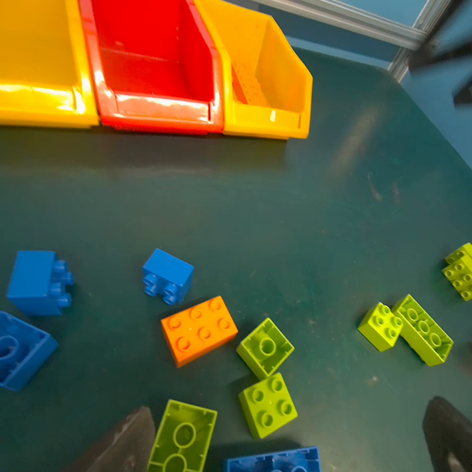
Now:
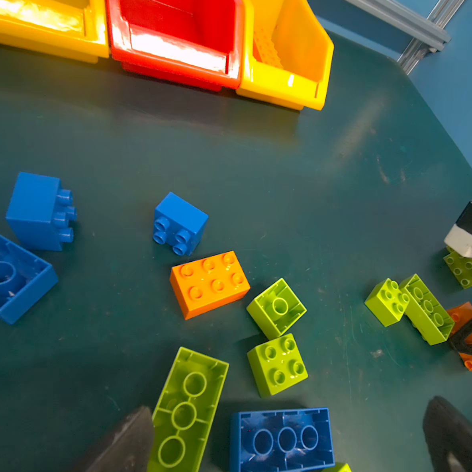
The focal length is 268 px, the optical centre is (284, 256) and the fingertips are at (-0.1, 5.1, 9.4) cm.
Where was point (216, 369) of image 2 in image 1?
[205, 417]
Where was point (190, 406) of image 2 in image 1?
[180, 457]
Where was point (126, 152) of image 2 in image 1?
[119, 209]
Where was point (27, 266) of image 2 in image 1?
[29, 336]
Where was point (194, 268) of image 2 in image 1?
[182, 319]
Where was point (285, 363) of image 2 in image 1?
[273, 404]
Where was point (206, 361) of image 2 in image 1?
[194, 411]
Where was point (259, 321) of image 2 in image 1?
[248, 362]
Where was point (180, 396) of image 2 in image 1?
[170, 448]
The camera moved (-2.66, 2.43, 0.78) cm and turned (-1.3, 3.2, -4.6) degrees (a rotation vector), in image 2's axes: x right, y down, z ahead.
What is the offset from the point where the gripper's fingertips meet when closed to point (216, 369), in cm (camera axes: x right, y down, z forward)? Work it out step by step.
Match in image 1: (205, 417)
Lens distortion: small
With the camera's turn undone = (205, 417) rotated by (1.3, -3.2, 4.6) degrees = (177, 404)
Disparity in x = 177 − 216 = -39 px
Pixels from centre = 177 − 284 = -107 px
Depth = (focal length × move right − pixels from centre × move ahead) / disparity = (268 × (-2.66) − (-107) × 0.78) / (-39) = (-712.88 − (-83.46)) / (-39) = -629.42 / (-39) = 16.1 cm
Right of the camera ≈ -4.1 cm
Down from the camera ≈ 6.3 cm
From the fingertips = (right, down, depth) − fingertips = (-4.1, 6.3, 16.1) − (-0.1, 5.1, 9.4) = (-4.0, 1.2, 6.7) cm
Between the fingers? no
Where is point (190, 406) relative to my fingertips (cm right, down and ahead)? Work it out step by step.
Match in image 1: (180, 457)
Lens distortion: small
With the camera's turn undone = (180, 457) rotated by (1.3, -3.2, 4.6) degrees = (148, 443)
Disparity in x = 148 − 190 = -42 px
Pixels from centre = 148 − 284 = -136 px
Depth = (focal length × move right − pixels from centre × move ahead) / disparity = (268 × (-2.66) − (-136) × 0.78) / (-42) = (-712.88 − (-106.08)) / (-42) = -606.8 / (-42) = 14.4 cm
Right of the camera ≈ -5.1 cm
Down from the camera ≈ 7.4 cm
From the fingertips = (right, down, depth) − fingertips = (-5.1, 7.4, 14.4) − (-0.1, 5.1, 9.4) = (-5.0, 2.3, 5.0) cm
Between the fingers? no
